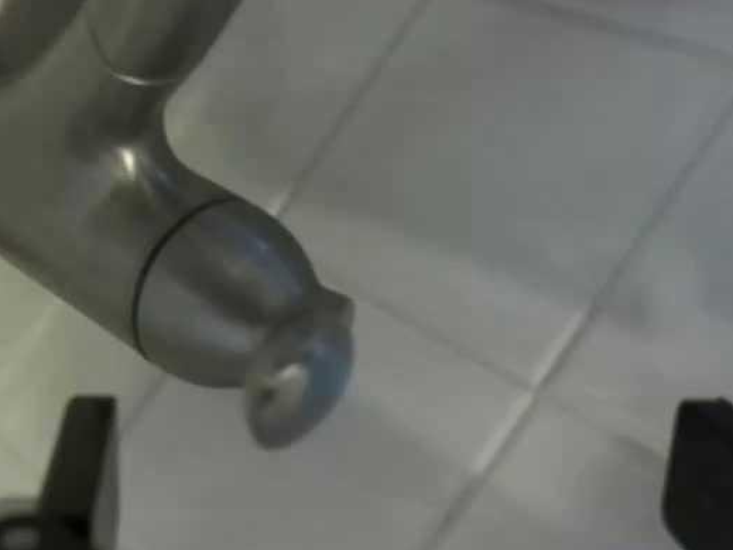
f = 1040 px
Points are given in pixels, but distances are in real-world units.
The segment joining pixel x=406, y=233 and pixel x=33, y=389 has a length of 15 cm.
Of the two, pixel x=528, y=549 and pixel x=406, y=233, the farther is pixel x=406, y=233.
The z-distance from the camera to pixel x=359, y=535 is 30 cm.
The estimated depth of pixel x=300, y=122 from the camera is 37 cm.
